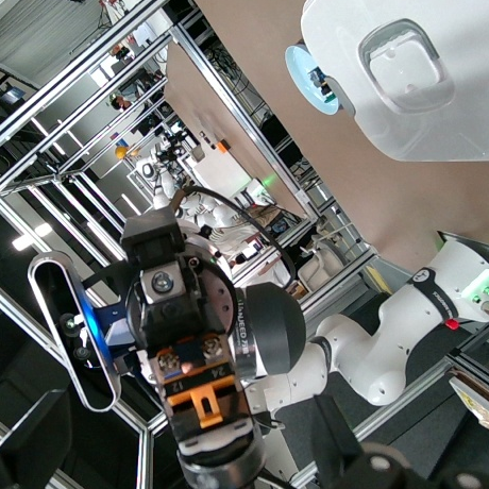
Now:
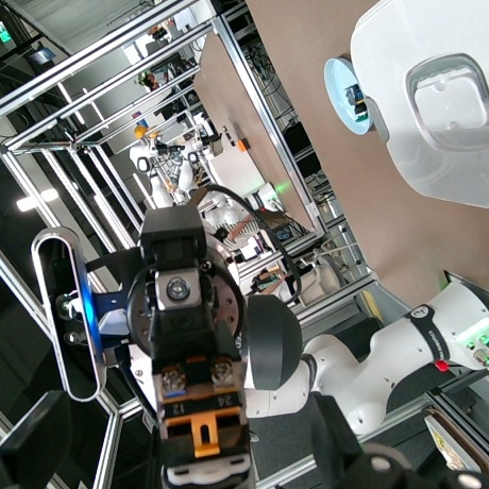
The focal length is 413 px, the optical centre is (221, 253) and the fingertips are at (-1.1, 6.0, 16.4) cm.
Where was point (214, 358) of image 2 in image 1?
[202, 336]
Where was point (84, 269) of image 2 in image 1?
[81, 287]
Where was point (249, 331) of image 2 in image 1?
[251, 320]
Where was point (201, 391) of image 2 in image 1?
[196, 367]
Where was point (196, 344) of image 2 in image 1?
[183, 326]
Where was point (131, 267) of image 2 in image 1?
[125, 277]
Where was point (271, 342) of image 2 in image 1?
[274, 327]
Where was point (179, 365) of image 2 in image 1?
[171, 347]
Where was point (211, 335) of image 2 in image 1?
[195, 315]
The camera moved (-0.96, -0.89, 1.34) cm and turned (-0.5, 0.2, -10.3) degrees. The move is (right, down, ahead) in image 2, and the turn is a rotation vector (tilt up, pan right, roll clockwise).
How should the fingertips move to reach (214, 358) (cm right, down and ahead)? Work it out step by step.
In image 1: (202, 336)
Lens distortion: small
Corrected for the turn = (202, 336) rotated by (0.5, -0.2, 10.3) degrees = (186, 327)
Shift in y = 327 − 358 = -31 px
Pixels from centre = 327 − 253 = 74 px
Depth = (focal length × move down − pixels from centre × move ahead) / shift = (413 × (-0.89) − 74 × 1.34) / (-31) = (-367.57 − 99.16) / (-31) = -466.73 / (-31) = 15.1 cm
Right of the camera = (x − centre x) × depth / focal length = (214 − 221) × 15.1 / 413 = -0.3 cm
Down from the camera = (y − centre y) × depth / focal length = (358 − 253) × 15.1 / 413 = 3.8 cm
Offset = (right, down, depth) − fingertips = (-0.3, 3.8, 15.1) − (-1.1, 6.0, 16.4) = (0.8, -2.2, -1.3) cm
Between the fingers? no
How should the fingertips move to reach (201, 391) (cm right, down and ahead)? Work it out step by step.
In image 1: (196, 367)
Lens distortion: small
Corrected for the turn = (196, 367) rotated by (0.5, -0.2, 10.3) degrees = (175, 357)
Shift in y = 357 − 391 = -34 px
Pixels from centre = 357 − 253 = 104 px
Depth = (focal length × move down − pixels from centre × move ahead) / shift = (413 × (-0.89) − 104 × 1.34) / (-34) = (-367.57 − 139.36) / (-34) = -506.93 / (-34) = 14.9 cm
Right of the camera = (x − centre x) × depth / focal length = (201 − 221) × 14.9 / 413 = -0.7 cm
Down from the camera = (y − centre y) × depth / focal length = (391 − 253) × 14.9 / 413 = 5.0 cm
Offset = (right, down, depth) − fingertips = (-0.7, 5.0, 14.9) − (-1.1, 6.0, 16.4) = (0.4, -1.0, -1.5) cm
Between the fingers? maybe
